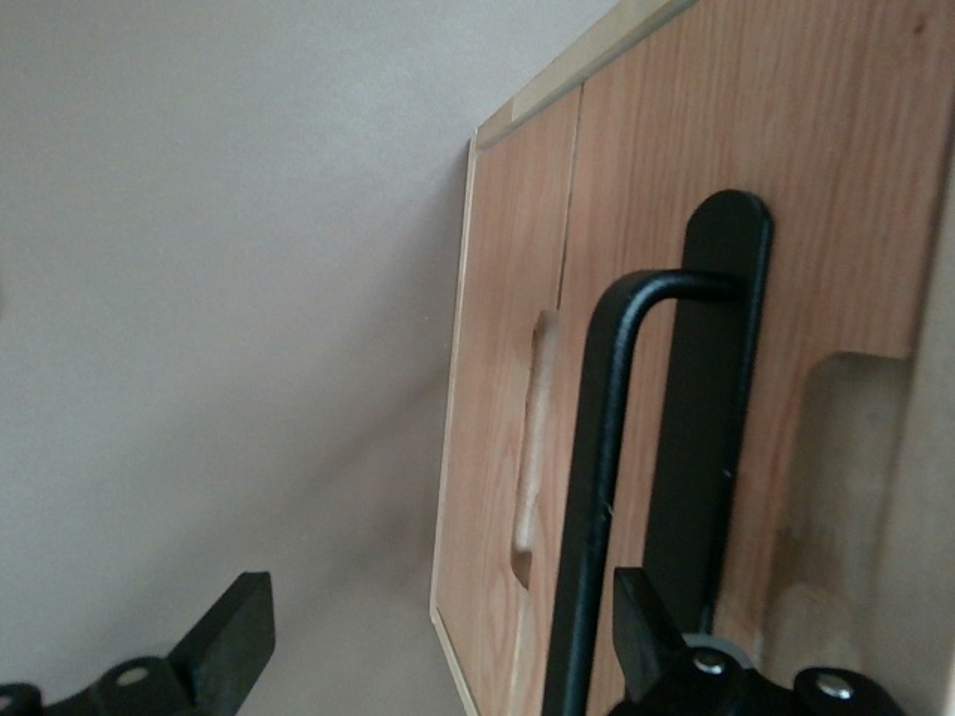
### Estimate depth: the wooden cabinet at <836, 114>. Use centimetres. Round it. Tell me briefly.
Somewhere near 11cm.

